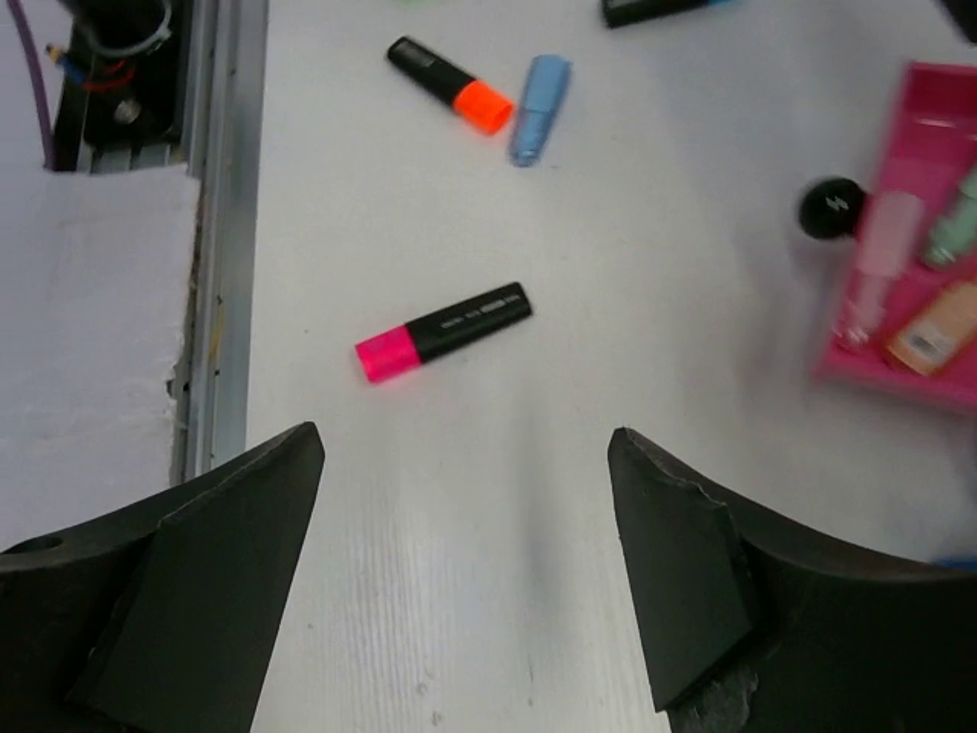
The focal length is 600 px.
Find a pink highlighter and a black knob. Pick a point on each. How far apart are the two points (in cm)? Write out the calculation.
Pink highlighter: pixel (890, 235), depth: about 27.1 cm
Black knob: pixel (829, 209), depth: about 28.2 cm
Gap across the image: about 2.7 cm
Depth gap = 28.2 - 27.1 = 1.1 cm
Straight-line distance = sqrt(gap across the image^2 + depth gap^2) = sqrt(2.7^2 + 1.1^2) = 2.9 cm
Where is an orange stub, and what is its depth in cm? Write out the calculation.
Position in the image: (480, 103)
Opposite edges: (461, 91), (504, 122)
Apparent size = sqrt((504 - 461)^2 + (122 - 91)^2) = 53 px
Actual size: about 3.5 cm
Depth = focal length * actual size / apparent size = 600 * 3.5 / 53 = 39.6 cm
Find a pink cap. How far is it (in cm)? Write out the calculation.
Position in the image: (388, 355)
Opposite edges: (361, 366), (412, 345)
Apparent size = sqrt((412 - 361)^2 + (366 - 345)^2) = 55 px
Actual size: about 3.2 cm
Depth = focal length * actual size / apparent size = 600 * 3.2 / 55 = 34.9 cm
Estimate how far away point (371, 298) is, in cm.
37.4
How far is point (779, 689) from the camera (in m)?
0.067
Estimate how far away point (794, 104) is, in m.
0.390
